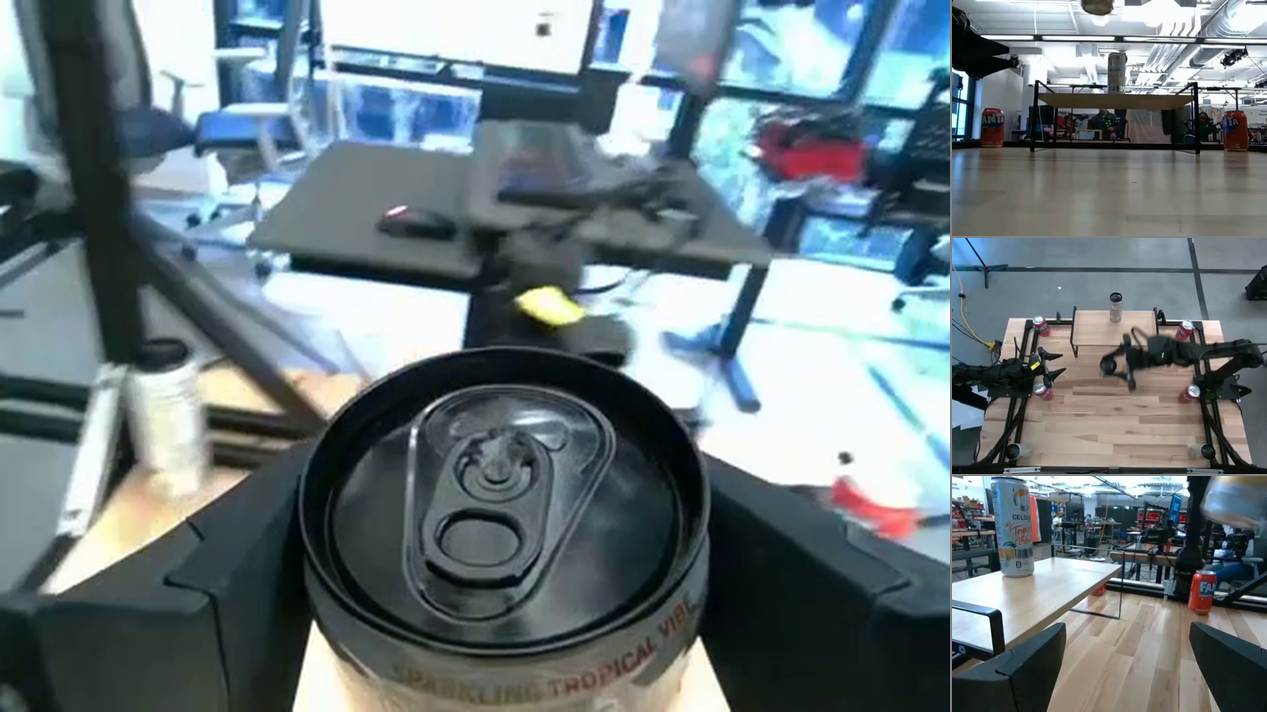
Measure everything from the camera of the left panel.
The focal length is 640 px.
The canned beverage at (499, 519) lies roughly 2.5 centimetres from the fingertips.
